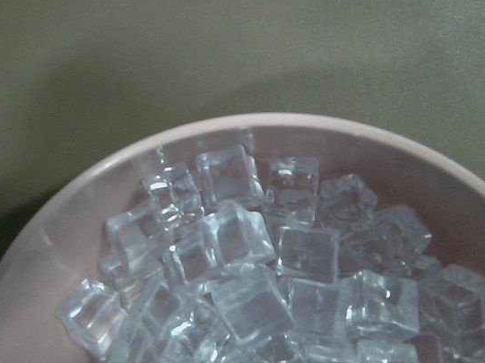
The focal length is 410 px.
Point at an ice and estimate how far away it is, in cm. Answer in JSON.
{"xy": [228, 172], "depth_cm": 16.4}
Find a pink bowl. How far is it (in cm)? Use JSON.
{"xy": [21, 350], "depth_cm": 16.0}
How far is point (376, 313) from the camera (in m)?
0.162
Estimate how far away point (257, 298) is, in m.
0.166
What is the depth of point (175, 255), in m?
0.175
